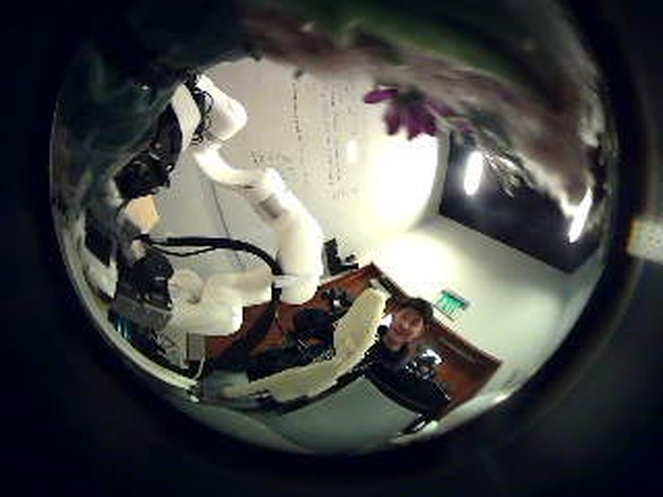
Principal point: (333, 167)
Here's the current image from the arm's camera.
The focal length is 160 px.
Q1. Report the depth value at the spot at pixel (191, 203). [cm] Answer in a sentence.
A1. From the lens, the spot at pixel (191, 203) is about 83 cm away.

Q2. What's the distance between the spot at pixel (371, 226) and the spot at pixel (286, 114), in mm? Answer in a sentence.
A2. The distance of the spot at pixel (371, 226) from the spot at pixel (286, 114) is about 1297 mm.

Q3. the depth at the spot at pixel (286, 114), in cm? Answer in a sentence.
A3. The range from the camera to the spot at pixel (286, 114) is 98 cm.

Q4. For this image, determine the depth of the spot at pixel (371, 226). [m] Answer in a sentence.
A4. The spot at pixel (371, 226) is at a depth of 1.52 m.

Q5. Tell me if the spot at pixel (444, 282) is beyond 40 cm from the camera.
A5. yes

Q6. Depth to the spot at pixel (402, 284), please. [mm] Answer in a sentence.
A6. The camera is separated from the spot at pixel (402, 284) by 1169 mm.

